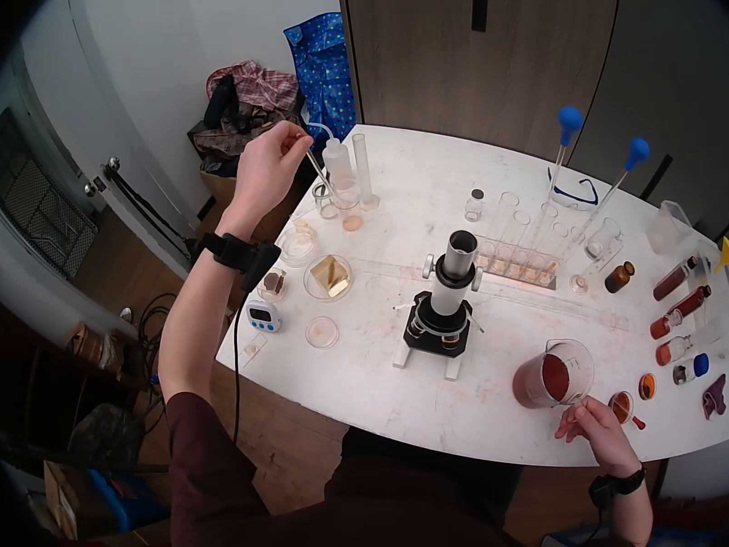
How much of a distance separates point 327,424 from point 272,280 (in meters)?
0.84

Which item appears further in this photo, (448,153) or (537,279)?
(448,153)

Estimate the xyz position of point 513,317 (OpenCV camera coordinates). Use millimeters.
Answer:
(274, 84, 462)

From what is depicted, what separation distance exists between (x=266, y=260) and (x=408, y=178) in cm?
46.0

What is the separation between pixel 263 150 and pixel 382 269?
1.065 feet

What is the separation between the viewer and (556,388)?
1.100 ft

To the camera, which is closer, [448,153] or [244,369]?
[244,369]

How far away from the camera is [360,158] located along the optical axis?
0.54m

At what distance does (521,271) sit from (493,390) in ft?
0.79

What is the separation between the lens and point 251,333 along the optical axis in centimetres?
50.4

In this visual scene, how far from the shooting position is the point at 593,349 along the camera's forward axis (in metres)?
0.40

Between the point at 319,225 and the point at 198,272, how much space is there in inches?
14.39

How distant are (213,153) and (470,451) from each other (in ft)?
5.04

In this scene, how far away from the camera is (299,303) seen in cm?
53.5

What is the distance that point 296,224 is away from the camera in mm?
637

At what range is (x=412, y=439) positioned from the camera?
1.266ft

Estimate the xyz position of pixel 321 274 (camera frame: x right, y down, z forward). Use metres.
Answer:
(-0.078, 0.002, 0.512)

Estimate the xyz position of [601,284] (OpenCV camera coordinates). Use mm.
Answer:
(526, 28, 457)

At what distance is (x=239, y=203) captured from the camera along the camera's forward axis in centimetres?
30.8

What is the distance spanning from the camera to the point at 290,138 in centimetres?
36.3
